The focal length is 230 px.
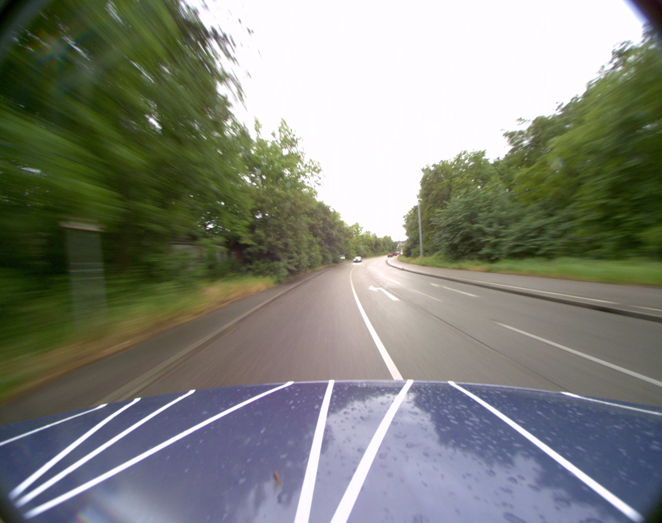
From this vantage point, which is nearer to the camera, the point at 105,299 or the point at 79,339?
the point at 79,339

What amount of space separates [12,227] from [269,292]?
8208mm

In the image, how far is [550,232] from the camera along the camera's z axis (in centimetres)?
1625

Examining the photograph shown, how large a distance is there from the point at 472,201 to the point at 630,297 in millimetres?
16585

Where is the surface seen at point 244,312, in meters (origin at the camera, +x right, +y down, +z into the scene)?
(-2.79, 1.52, 7.36)

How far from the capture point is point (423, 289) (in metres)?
11.7

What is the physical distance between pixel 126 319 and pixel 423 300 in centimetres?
882

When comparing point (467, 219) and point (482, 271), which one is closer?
point (482, 271)

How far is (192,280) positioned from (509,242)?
19419mm

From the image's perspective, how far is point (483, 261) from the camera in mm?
20927

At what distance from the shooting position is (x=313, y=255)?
86.8 feet

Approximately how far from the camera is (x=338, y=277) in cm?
2071

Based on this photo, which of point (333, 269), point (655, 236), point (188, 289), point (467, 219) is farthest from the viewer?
point (333, 269)

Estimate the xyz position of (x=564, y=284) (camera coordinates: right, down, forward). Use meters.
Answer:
(9.48, 0.82, 9.47)

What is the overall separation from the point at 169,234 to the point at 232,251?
11179 mm

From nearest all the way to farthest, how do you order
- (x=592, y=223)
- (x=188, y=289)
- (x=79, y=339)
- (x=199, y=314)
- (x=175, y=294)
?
1. (x=79, y=339)
2. (x=199, y=314)
3. (x=175, y=294)
4. (x=188, y=289)
5. (x=592, y=223)

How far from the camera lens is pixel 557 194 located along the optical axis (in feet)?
66.6

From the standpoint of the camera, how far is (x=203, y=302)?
6965 mm

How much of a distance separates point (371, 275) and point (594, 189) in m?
15.2

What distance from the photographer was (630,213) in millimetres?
11039

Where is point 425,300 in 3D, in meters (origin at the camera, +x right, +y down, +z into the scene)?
(3.62, 1.41, 9.04)

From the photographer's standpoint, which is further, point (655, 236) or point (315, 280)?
point (315, 280)

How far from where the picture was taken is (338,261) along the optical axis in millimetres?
51659
